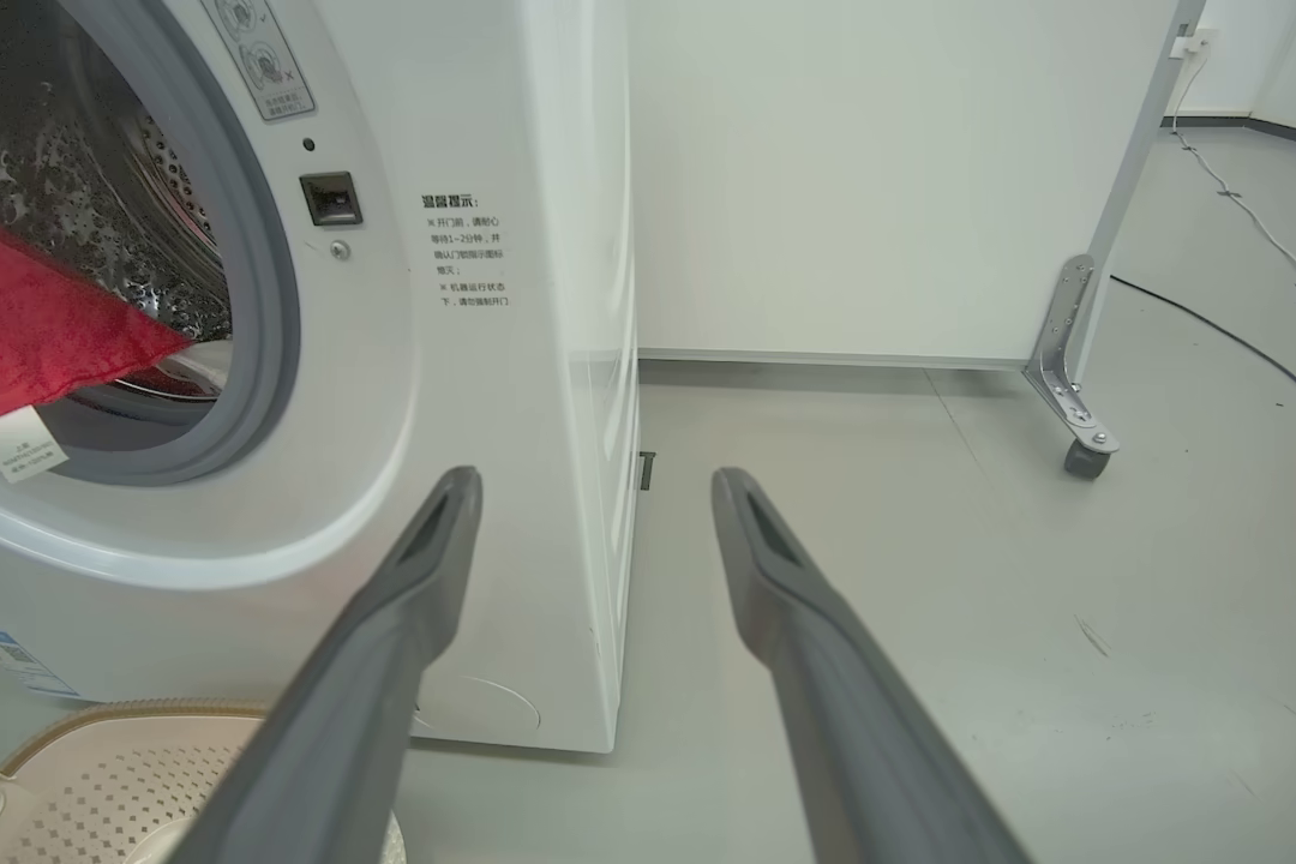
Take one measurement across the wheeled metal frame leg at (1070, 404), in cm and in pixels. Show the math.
Physical size ≈ 24.1 cm
Endpoints: (1056, 289), (1080, 475)
Apparent size = √((1080 - 1056)² + (475 - 289)²) = 188 px
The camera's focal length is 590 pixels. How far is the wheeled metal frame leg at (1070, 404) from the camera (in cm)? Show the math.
Depth = focal length · physical size / apparent size = 590 · 24.1 / 188 = 75.6 cm
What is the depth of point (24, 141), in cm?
47.8
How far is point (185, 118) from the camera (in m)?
0.220
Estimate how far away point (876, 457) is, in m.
0.780
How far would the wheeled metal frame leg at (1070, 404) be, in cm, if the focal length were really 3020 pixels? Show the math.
Depth = focal length · physical size / apparent size = 3020 · 24.1 / 188 = 387.1 cm
